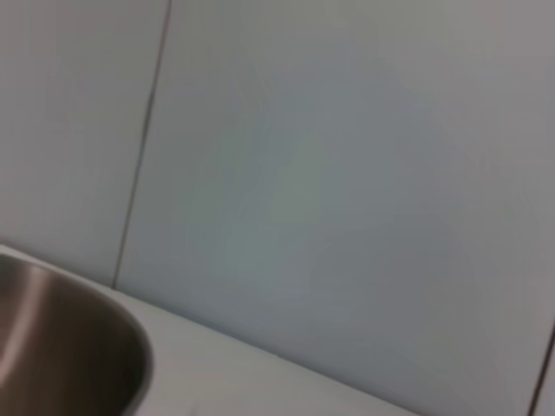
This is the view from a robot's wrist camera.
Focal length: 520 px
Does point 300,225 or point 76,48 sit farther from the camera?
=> Point 76,48, I'd say.
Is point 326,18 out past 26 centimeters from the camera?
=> yes
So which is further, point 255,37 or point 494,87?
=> The farther one is point 255,37.
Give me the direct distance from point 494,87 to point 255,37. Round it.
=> 22 centimeters
